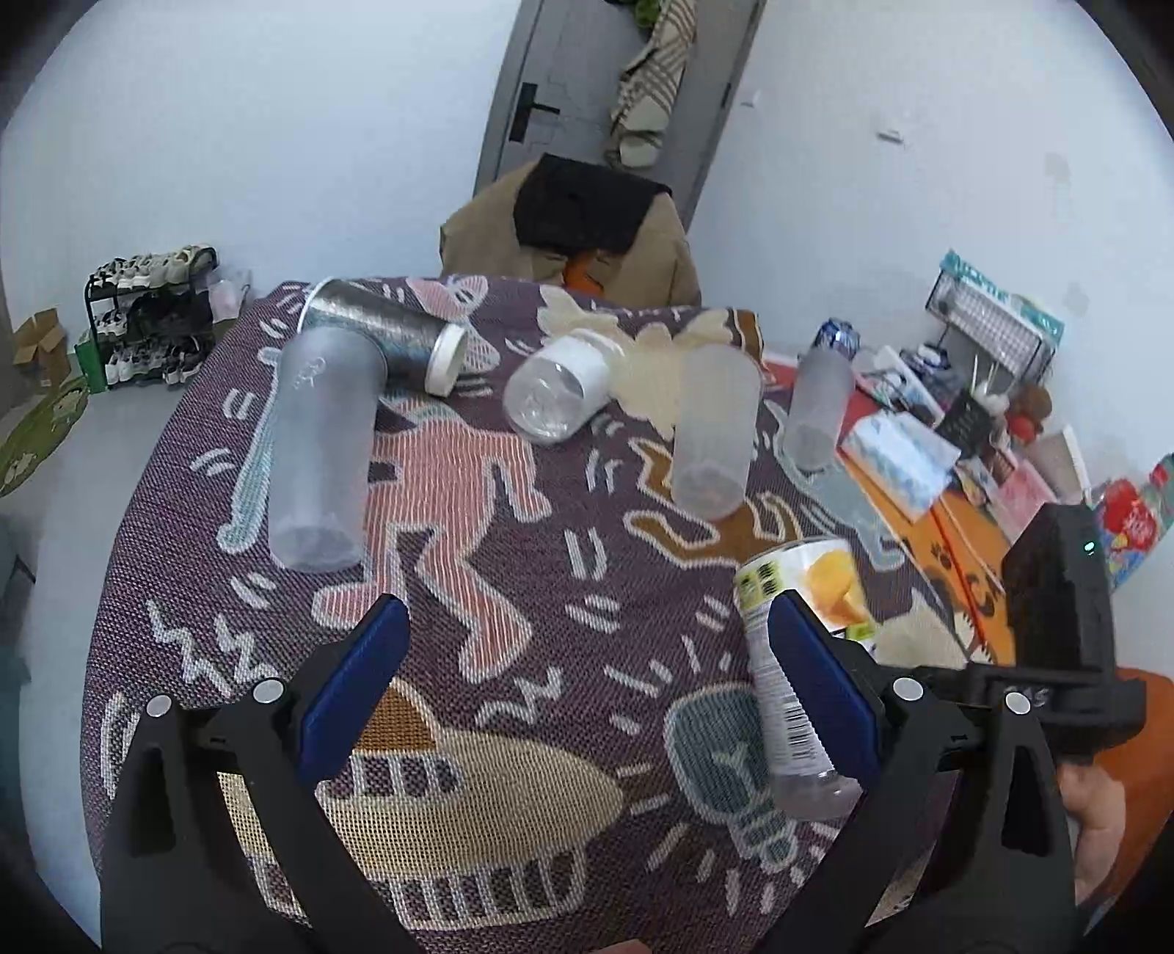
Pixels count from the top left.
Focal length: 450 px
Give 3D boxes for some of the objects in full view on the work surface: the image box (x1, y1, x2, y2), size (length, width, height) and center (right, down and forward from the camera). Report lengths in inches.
- frosted plastic cup: [268, 327, 387, 572], [5.7, 2.8, 3.0], [-6.4, -0.7, 9.6] in

